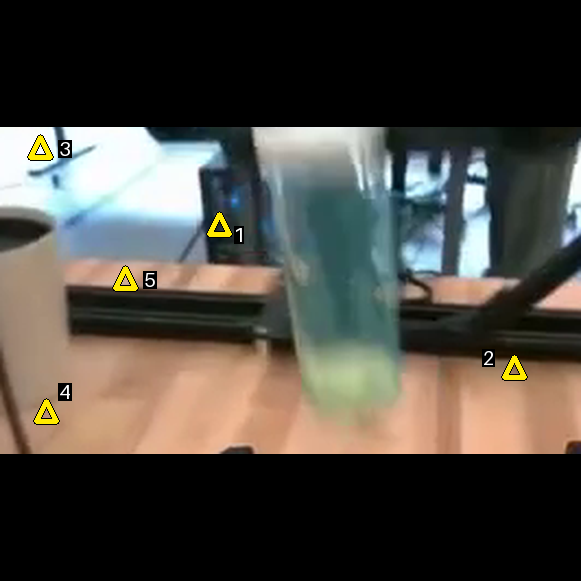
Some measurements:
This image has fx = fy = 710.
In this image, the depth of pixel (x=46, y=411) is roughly 59.0 cm.
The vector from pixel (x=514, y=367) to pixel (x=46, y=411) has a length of 40.2 cm.
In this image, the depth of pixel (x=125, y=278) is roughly 82.5 cm.
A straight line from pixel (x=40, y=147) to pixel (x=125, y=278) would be 375.5 cm long.
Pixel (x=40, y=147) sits 427.7 cm from the camera.
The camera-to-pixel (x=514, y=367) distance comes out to 61.9 cm.
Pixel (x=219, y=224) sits 258.5 cm from the camera.
